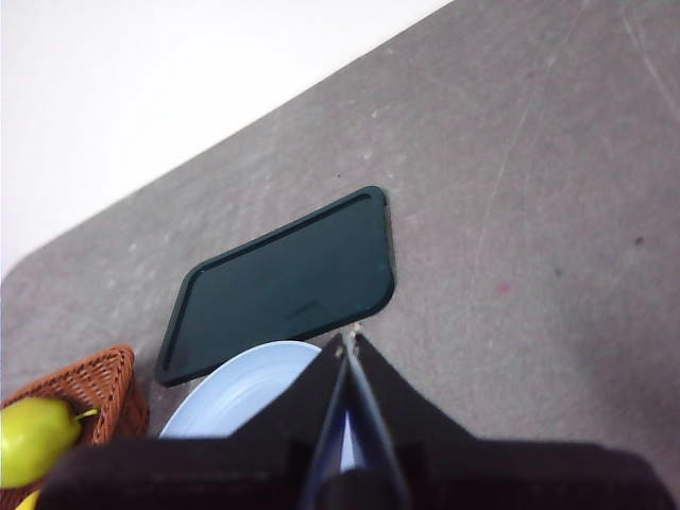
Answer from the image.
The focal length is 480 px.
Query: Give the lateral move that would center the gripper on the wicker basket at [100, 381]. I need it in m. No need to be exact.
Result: left 0.24 m
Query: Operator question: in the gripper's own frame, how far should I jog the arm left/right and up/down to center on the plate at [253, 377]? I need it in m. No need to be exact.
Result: left 0.08 m / down 0.17 m
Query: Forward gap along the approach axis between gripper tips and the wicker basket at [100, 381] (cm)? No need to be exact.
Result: 29 cm
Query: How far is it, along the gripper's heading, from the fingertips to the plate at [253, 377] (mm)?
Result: 234 mm
